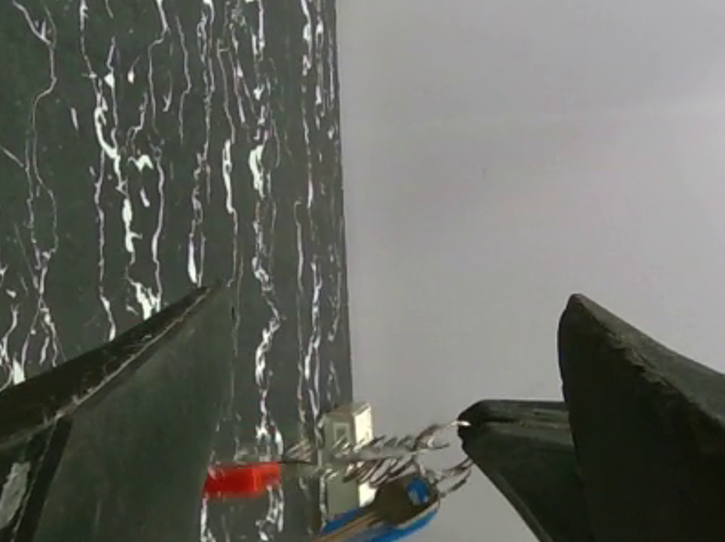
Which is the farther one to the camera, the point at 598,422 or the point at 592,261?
the point at 592,261

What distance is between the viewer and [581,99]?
0.776 metres

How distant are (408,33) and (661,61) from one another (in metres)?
0.288

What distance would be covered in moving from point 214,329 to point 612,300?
70.2 cm

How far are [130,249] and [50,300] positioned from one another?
6.9 centimetres

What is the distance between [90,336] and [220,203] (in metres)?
0.165

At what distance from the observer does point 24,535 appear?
0.072m

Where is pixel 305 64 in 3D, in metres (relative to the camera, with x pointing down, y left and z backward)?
(-0.200, 0.055, -0.683)

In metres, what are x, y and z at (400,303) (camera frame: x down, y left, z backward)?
(0.037, -0.045, -0.829)

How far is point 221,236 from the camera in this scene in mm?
498

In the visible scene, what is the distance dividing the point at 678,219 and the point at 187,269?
54.4cm

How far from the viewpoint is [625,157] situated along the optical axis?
0.766m

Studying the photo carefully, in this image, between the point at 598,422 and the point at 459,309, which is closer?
the point at 598,422

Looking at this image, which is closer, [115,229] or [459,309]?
[115,229]

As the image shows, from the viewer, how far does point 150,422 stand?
0.105 m

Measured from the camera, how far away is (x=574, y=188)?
78.0 centimetres

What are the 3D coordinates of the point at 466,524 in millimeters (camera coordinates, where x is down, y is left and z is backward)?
(288, -119, -830)

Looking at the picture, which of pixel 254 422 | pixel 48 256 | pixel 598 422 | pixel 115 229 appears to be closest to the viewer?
pixel 598 422

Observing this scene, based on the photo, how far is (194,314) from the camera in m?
0.127

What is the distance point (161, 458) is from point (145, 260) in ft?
1.023

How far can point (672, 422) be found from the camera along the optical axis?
0.279 feet

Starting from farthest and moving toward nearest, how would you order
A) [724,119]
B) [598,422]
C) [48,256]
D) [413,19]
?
[413,19], [724,119], [48,256], [598,422]

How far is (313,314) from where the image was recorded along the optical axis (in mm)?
680
